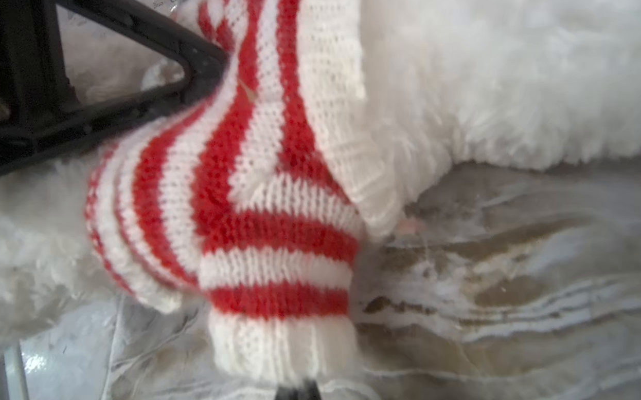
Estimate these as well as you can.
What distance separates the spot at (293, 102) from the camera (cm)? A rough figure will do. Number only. 8
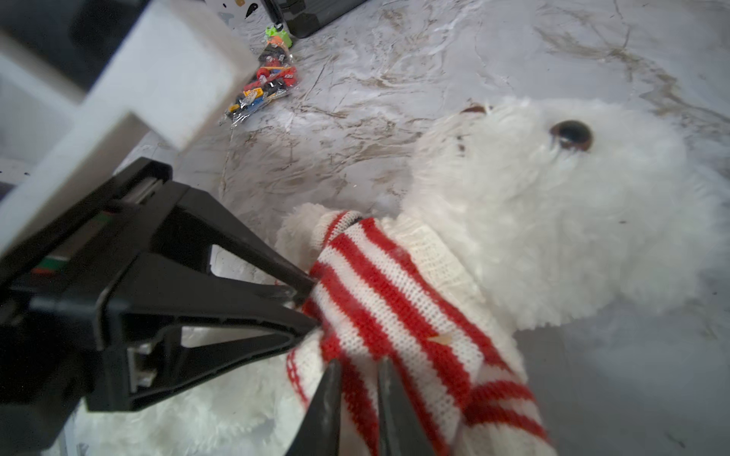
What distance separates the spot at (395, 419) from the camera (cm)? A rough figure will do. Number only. 7
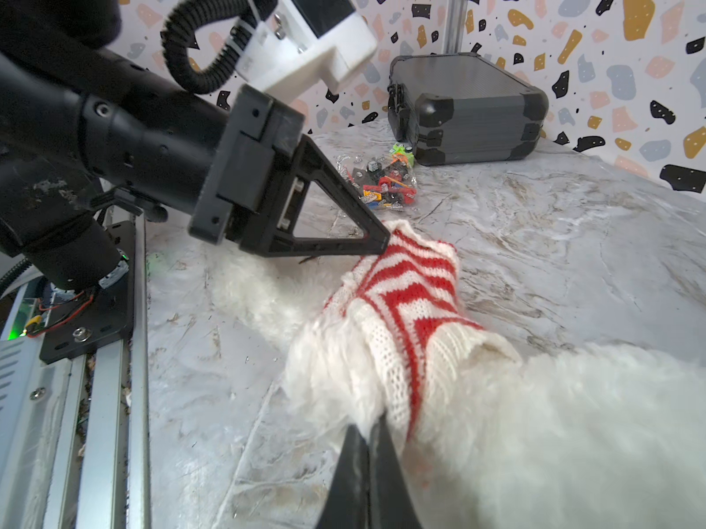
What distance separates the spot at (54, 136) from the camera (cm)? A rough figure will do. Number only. 13
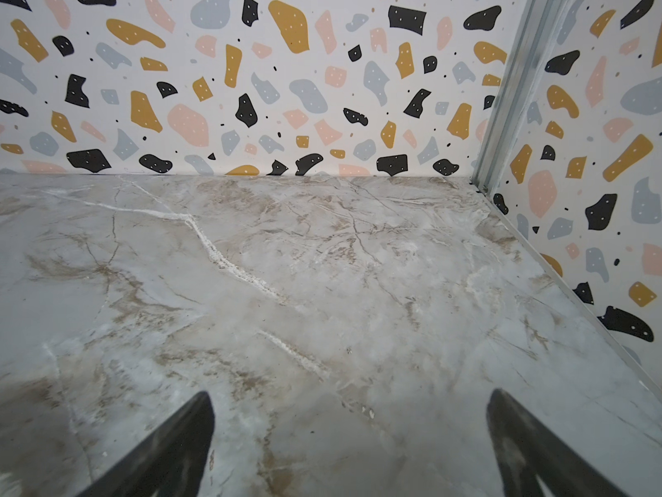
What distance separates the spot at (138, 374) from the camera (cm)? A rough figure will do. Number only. 21
